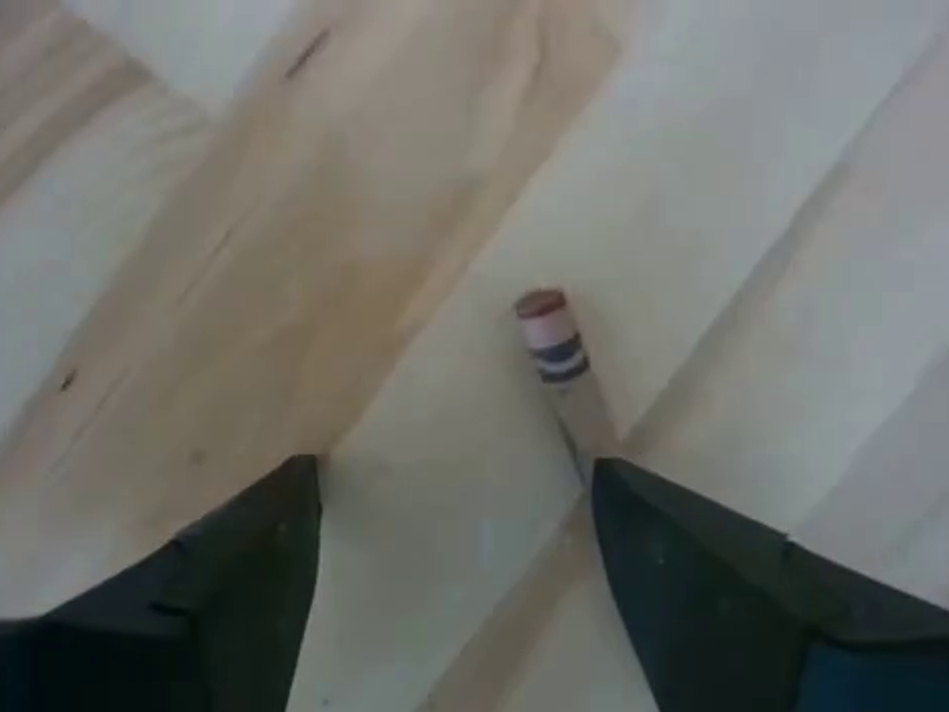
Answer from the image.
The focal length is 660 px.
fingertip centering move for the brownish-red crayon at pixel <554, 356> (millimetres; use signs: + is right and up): 15, 20
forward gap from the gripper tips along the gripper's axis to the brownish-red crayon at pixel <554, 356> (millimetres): 8
